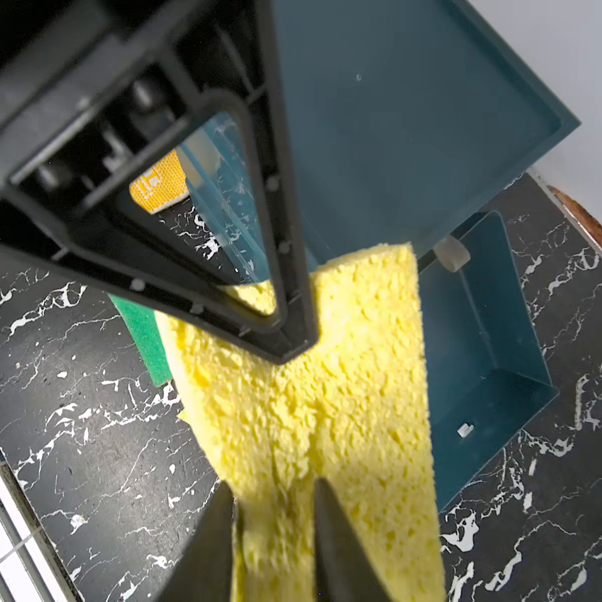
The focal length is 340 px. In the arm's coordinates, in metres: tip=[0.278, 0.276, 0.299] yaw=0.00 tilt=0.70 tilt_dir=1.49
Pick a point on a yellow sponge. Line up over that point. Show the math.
Yellow sponge: pixel (328, 407)
Where the gripper would land: (277, 497)
Offset right in the picture ≈ 0.015 m
Offset up in the picture ≈ 0.023 m
Picture right, in the arm's axes = (cos(yaw), sin(yaw)) = (cos(0.00), sin(0.00)) = (1.000, 0.000)
Picture up, in the arm's axes = (-sin(yaw), cos(yaw)) = (0.000, 1.000)
Move = offset right × picture right + offset up × picture up = 0.015 × (1.000, 0.000) + 0.023 × (0.000, 1.000) = (0.015, 0.023) m
New position = tip + move = (0.278, 0.276) + (0.015, 0.023) = (0.293, 0.299) m
Length of the move = √(0.015² + 0.023²) = 0.027 m
Lined up before the move (within 0.02 m)? 0.027 ≥ 0.02, so no
